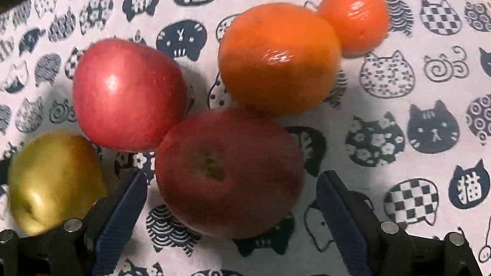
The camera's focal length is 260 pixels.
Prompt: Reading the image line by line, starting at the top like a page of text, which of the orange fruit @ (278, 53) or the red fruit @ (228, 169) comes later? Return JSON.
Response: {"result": "the red fruit"}

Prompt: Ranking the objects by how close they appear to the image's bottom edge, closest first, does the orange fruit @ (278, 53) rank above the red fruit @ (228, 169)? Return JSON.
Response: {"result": "no"}

